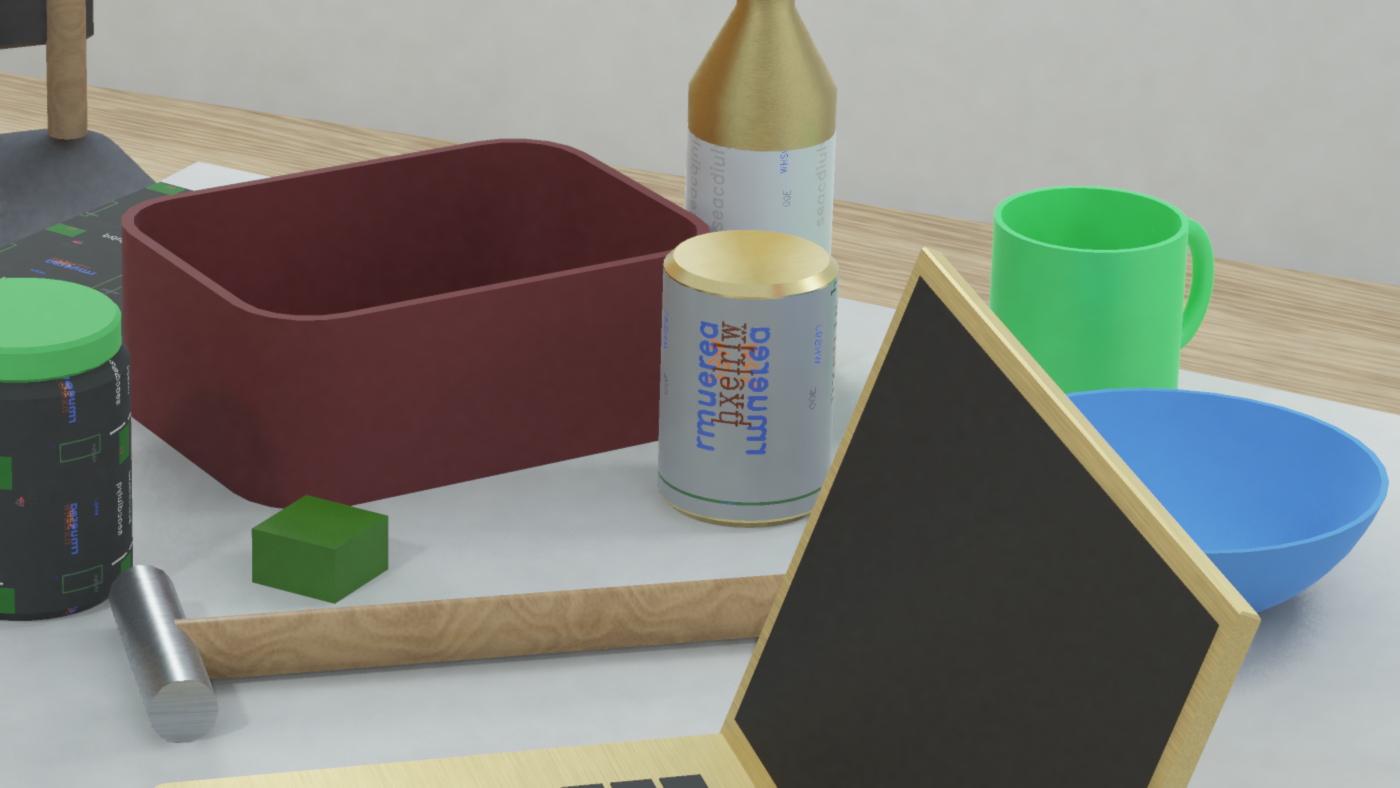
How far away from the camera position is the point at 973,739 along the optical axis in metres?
1.790

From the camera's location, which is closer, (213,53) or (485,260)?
(485,260)

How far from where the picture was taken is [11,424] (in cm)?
205.9

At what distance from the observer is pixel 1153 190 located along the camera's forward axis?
4820 mm

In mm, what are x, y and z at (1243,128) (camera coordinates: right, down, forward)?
(497, -243, 4767)

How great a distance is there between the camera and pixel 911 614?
1.862 m

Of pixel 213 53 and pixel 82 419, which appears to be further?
pixel 213 53

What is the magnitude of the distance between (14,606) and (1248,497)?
52.1 centimetres

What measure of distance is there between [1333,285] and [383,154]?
0.930 m

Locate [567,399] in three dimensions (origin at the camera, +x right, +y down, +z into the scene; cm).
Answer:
(-5.7, 0.2, 225.9)

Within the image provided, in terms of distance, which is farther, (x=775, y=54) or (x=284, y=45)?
(x=284, y=45)

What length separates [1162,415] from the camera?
7.288 feet

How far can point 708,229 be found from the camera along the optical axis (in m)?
2.295

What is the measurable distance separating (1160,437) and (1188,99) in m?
2.585

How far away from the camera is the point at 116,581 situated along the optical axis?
208.5 centimetres

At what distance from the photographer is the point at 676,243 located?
7.608 ft

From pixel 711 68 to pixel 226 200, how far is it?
224 mm
